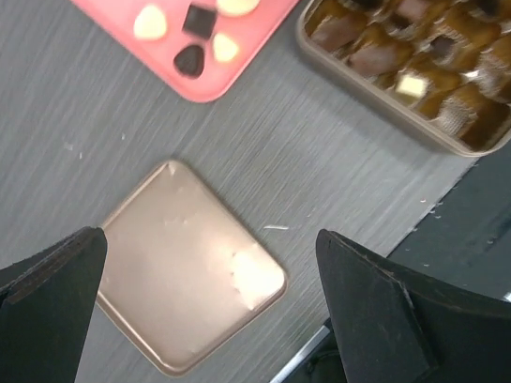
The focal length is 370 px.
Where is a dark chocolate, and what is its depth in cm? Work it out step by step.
Location: (189, 62)
Edge pixels: (188, 45), (188, 76)
Size in pixels = 76 − 45 = 31 px
Real size ≈ 2.9 cm
Depth = focal length × real size ÷ size in pixels = 370 × 2.9 ÷ 31 = 34.6 cm
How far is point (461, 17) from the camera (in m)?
0.301
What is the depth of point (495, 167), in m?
0.326
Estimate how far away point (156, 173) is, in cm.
39.0
